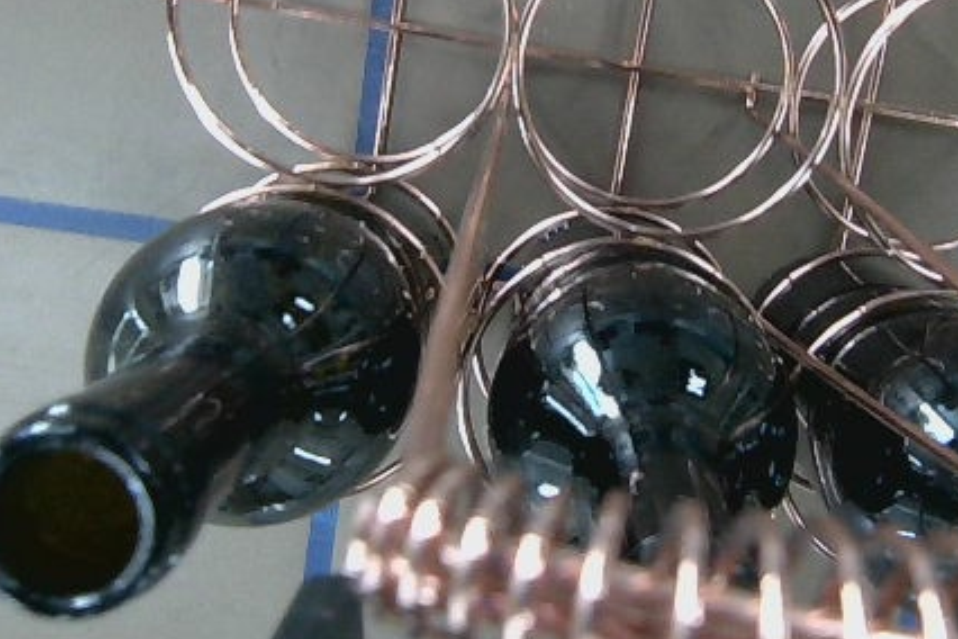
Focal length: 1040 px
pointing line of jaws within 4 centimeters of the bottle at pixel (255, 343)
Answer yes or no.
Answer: No.
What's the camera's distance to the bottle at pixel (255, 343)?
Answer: 19.1 centimeters.
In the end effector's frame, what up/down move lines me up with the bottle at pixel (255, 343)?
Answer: Up 3.1 centimeters.
